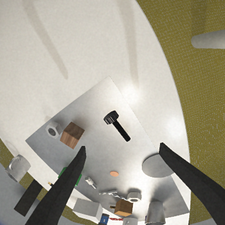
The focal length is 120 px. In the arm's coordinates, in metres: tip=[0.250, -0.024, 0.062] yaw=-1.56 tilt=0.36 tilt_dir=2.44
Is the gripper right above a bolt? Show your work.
Bolt: pixel (112, 119)
Where the gripper would land: (129, 117)
Error right in the image ≈ -0.025 m
Error up in the image ≈ 0.006 m
Image right, in the arm's axes = (cos(yaw), sin(yaw)) = (cos(-1.56), sin(-1.56)) = (0.011, -1.000)
Image up, in the arm's axes = (-sin(yaw), cos(yaw)) = (1.000, 0.011)
Move = error right * image right + error up * image up = -0.025 * (0.011, -1.000) + 0.006 * (1.000, 0.011) = (0.006, 0.025) m
New position = tip + move = (0.250, -0.024) + (0.006, 0.025) = (0.256, 0.001) m
Distance to move = sqrt(0.006^2 + 0.025^2) = 0.026 m
Lined up (within 0.02 m)? 0.026 >= 0.02, so no
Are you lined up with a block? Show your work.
Block: pixel (71, 135)
Where the gripper would land: (129, 117)
Error right in the image ≈ -0.096 m
Error up in the image ≈ -0.030 m
Image right, in the arm's axes = (cos(yaw), sin(yaw)) = (cos(-1.56), sin(-1.56)) = (0.011, -1.000)
Image up, in the arm's axes = (-sin(yaw), cos(yaw)) = (1.000, 0.011)
Move = error right * image right + error up * image up = -0.096 * (0.011, -1.000) + (-0.030) * (1.000, 0.011) = (-0.031, 0.096) m
New position = tip + move = (0.250, -0.024) + (-0.031, 0.096) = (0.219, 0.072) m
Distance to move = sqrt((-0.031)^2 + 0.096^2) = 0.101 m
Lined up (within 0.02 m)? 0.101 >= 0.02, so no
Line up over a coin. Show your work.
Coin: pixel (114, 173)
Where the gripper would land: (129, 117)
Error right in the image ≈ -0.023 m
Error up in the image ≈ -0.162 m
Image right, in the arm's axes = (cos(yaw), sin(yaw)) = (cos(-1.56), sin(-1.56)) = (0.011, -1.000)
Image up, in the arm's axes = (-sin(yaw), cos(yaw)) = (1.000, 0.011)
Move = error right * image right + error up * image up = -0.023 * (0.011, -1.000) + (-0.162) * (1.000, 0.011) = (-0.162, 0.021) m
New position = tip + move = (0.250, -0.024) + (-0.162, 0.021) = (0.088, -0.003) m
Distance to move = sqrt((-0.162)^2 + 0.021^2) = 0.163 m
Lined up before moving (within 0.02 m)? 0.163 >= 0.02, so no
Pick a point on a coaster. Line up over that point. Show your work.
Coaster: pixel (156, 167)
Where the gripper would land: (129, 117)
Error right in the image ≈ 0.070 m
Error up in the image ≈ -0.116 m
Image right, in the arm's axes = (cos(yaw), sin(yaw)) = (cos(-1.56), sin(-1.56)) = (0.011, -1.000)
Image up, in the arm's axes = (-sin(yaw), cos(yaw)) = (1.000, 0.011)
Move = error right * image right + error up * image up = 0.070 * (0.011, -1.000) + (-0.116) * (1.000, 0.011) = (-0.115, -0.071) m
New position = tip + move = (0.250, -0.024) + (-0.115, -0.071) = (0.135, -0.095) m
Distance to move = sqrt((-0.115)^2 + (-0.071)^2) = 0.135 m
Lined up before moving (within 0.02 m)? 0.135 >= 0.02, so no
